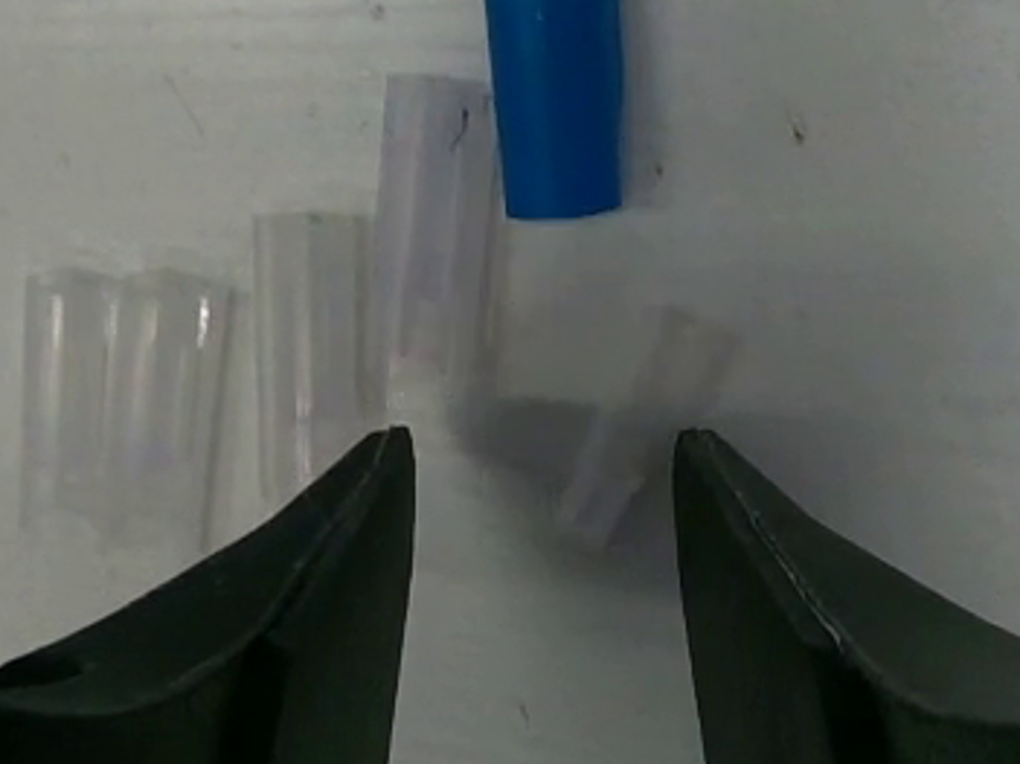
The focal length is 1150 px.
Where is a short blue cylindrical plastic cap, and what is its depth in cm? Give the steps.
Pixel: (550, 13)
Edge pixels: (496, 94), (624, 86)
Apparent size = sqrt((624 - 496)**2 + (94 - 86)**2) = 128 px
Real size ~ 1.5 cm
Depth = focal length * real size / apparent size = 1150 * 1.5 / 128 = 13.5 cm
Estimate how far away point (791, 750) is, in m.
0.08
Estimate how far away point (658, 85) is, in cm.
14.5
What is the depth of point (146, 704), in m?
0.06
